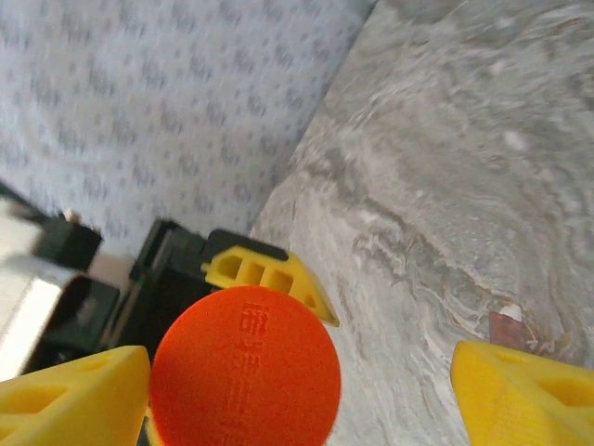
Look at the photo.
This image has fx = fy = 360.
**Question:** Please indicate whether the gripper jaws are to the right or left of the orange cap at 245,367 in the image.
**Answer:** right

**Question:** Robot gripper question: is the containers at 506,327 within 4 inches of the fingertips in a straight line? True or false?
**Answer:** false

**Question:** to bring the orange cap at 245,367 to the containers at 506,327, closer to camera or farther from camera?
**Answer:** farther

